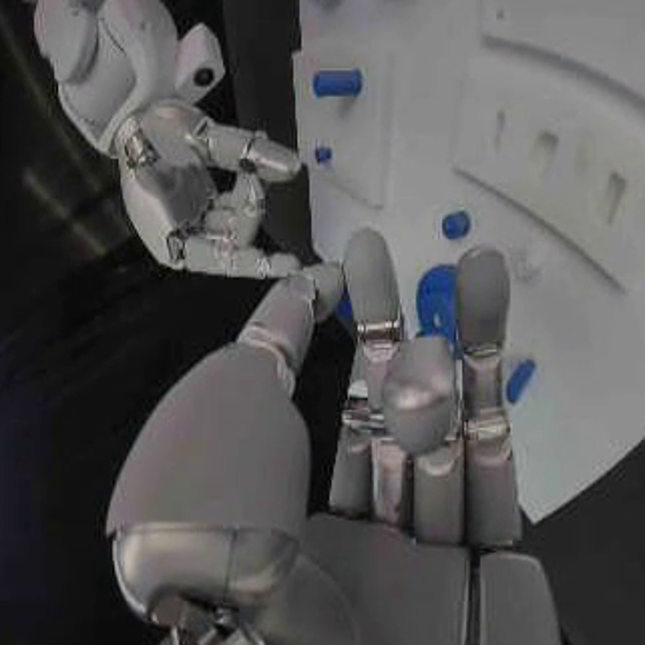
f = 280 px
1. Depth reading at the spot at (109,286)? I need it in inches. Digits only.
47.2
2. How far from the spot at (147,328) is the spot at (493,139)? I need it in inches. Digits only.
48.6
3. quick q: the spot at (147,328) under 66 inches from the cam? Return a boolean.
True
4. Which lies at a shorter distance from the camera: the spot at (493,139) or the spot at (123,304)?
spot at (493,139)
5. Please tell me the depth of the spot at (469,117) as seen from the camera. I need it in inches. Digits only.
5.3
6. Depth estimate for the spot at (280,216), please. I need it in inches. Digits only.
19.9
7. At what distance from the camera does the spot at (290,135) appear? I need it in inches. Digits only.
14.2
